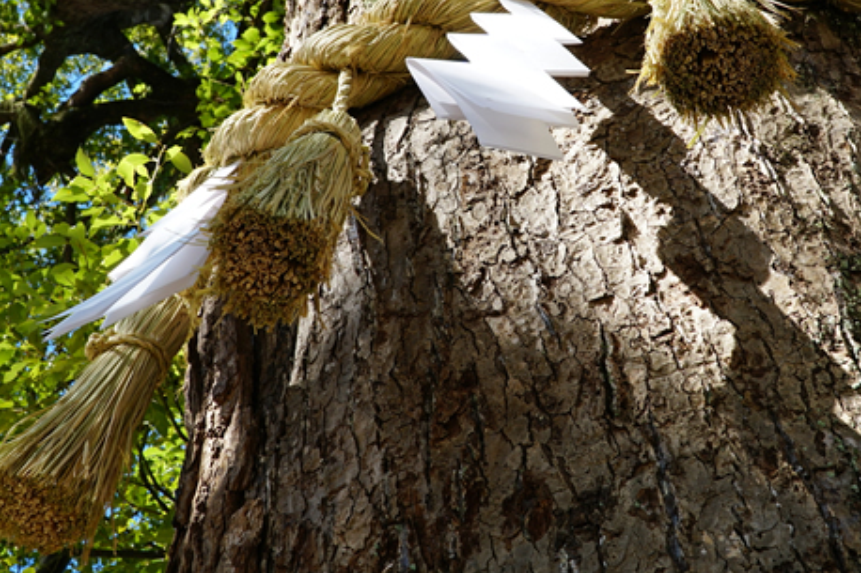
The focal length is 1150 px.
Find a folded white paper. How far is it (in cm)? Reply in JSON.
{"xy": [155, 262], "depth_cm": 160.3}
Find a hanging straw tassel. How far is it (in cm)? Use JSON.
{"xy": [288, 218], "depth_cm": 155.5}
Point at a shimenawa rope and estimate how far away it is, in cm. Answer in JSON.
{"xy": [414, 23], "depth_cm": 193.5}
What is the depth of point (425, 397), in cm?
155.6
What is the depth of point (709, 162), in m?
1.721
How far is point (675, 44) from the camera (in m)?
1.630
